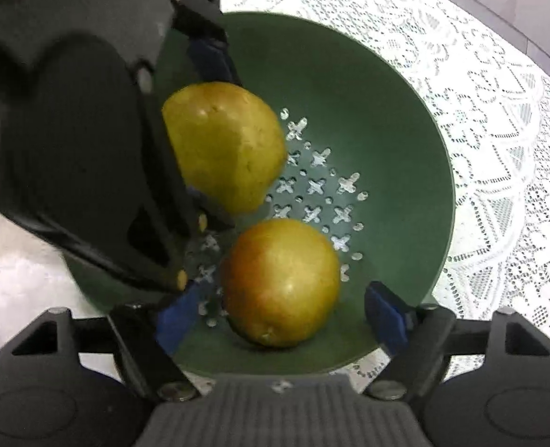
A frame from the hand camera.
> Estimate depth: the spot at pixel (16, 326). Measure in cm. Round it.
Roughly 19 cm.
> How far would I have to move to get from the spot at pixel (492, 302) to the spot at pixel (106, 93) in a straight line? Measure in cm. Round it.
Estimated: 27 cm.
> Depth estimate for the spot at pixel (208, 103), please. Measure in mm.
Around 147 mm.
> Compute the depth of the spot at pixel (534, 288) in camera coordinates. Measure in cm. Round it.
Around 23 cm.
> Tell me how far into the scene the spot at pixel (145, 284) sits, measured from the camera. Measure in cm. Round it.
Maybe 10 cm.
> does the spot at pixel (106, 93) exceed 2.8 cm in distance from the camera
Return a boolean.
true
